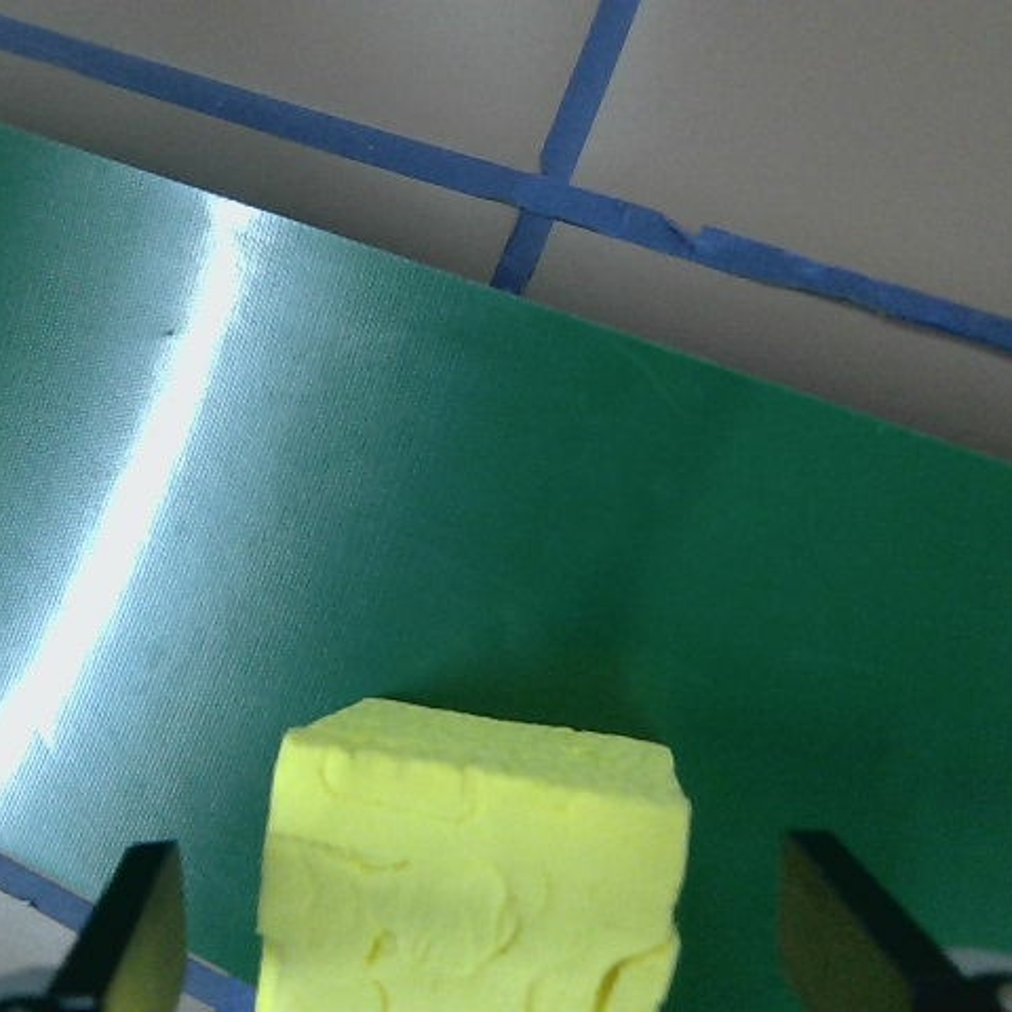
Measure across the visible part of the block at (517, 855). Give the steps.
Real span ≈ 6.5 cm
Edges: (264, 855), (686, 855)
Span in the image = 686 - 264 = 422 px
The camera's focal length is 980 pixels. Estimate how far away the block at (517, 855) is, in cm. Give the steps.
Distance from the camera = focal length · real span / span in the image = 980 · 6.5 / 422 = 15.1 cm
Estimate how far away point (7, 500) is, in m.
0.21
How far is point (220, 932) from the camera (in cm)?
19.7
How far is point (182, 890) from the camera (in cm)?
14.6
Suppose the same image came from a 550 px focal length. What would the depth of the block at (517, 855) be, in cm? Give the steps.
Distance from the camera = focal length · real span / span in the image = 550 · 6.5 / 422 = 8.5 cm
